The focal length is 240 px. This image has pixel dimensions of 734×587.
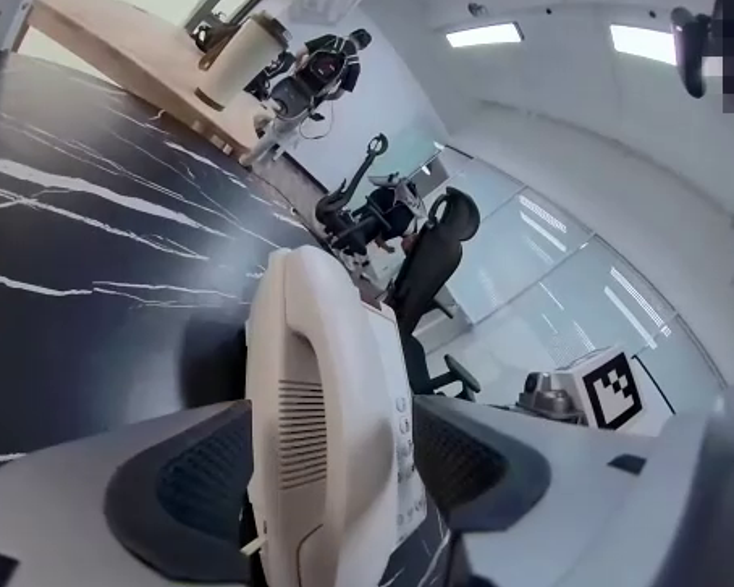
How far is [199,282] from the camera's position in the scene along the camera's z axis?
0.16 metres

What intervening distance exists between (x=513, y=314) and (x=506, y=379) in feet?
2.07

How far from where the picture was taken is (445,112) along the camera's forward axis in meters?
3.61

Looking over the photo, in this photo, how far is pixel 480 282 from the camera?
2.67 meters

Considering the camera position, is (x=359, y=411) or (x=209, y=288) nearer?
(x=359, y=411)

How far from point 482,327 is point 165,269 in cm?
268.6

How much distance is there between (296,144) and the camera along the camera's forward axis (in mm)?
3446

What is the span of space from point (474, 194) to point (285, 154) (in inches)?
120.37

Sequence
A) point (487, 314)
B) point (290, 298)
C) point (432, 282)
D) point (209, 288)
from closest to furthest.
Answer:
point (290, 298), point (209, 288), point (432, 282), point (487, 314)

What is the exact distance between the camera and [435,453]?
76 millimetres

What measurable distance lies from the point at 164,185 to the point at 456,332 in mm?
2613

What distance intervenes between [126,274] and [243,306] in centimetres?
9.3

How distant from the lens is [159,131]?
0.667 feet

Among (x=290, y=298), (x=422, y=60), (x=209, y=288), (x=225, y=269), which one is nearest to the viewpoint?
(x=290, y=298)

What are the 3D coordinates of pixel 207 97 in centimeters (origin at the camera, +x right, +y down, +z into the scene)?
(-26.9, -34.3, 29.6)

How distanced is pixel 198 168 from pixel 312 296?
270mm

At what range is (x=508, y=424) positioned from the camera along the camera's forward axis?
5.9 cm

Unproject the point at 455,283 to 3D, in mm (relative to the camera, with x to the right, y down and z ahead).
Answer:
(1056, -111, 2872)

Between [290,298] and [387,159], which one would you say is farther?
[387,159]

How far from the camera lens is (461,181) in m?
3.47

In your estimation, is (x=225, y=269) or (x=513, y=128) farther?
(x=513, y=128)

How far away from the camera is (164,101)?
234 millimetres

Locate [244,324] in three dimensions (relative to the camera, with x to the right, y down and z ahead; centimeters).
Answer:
(-9.7, 2.5, 17.9)
